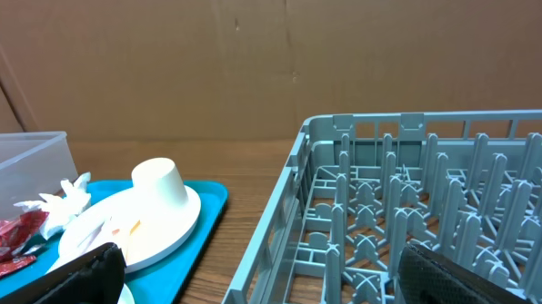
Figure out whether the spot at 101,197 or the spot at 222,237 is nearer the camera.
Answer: the spot at 222,237
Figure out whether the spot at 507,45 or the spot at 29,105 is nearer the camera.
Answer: the spot at 507,45
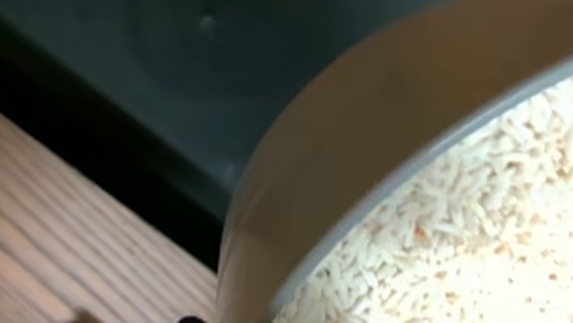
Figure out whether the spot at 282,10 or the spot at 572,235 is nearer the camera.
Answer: the spot at 572,235
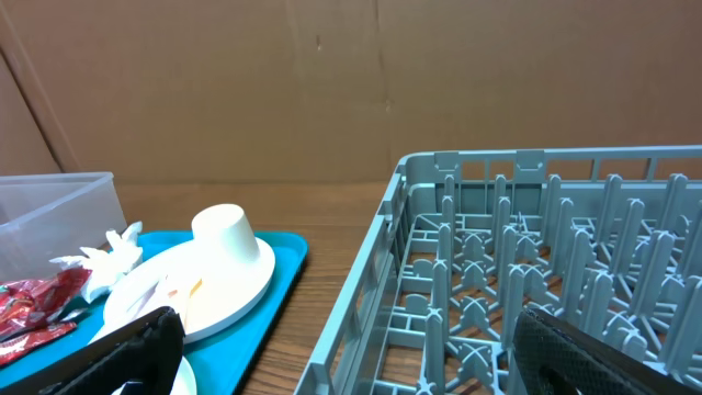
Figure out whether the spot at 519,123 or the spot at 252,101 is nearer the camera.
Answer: the spot at 519,123
